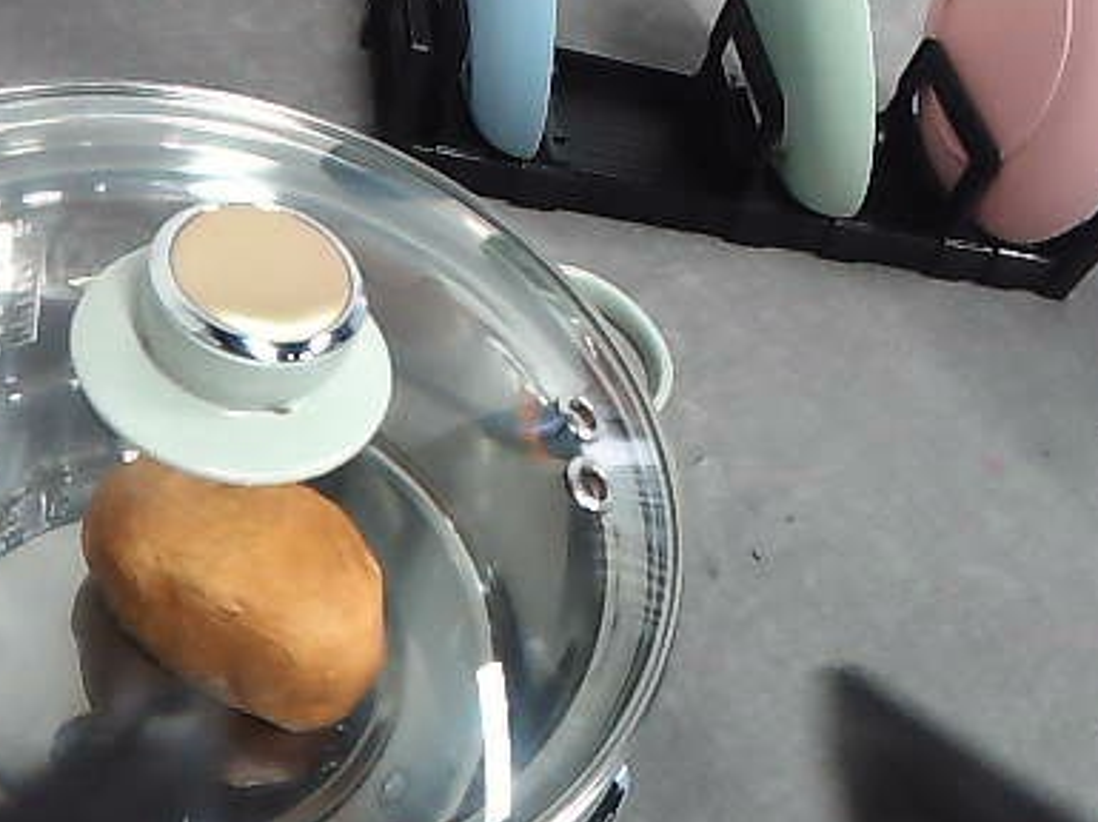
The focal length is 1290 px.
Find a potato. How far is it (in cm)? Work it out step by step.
Pixel: (246, 589)
Opposite edges: (98, 494), (382, 664)
Apparent size = √((382 - 98)² + (664 - 494)²) = 331 px
Real size ≈ 8.9 cm
Distance from the camera = focal length × real size / apparent size = 1290 × 8.9 / 331 = 34.7 cm
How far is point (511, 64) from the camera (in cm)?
56.8
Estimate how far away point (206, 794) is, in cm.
37.4
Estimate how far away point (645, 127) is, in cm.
72.1
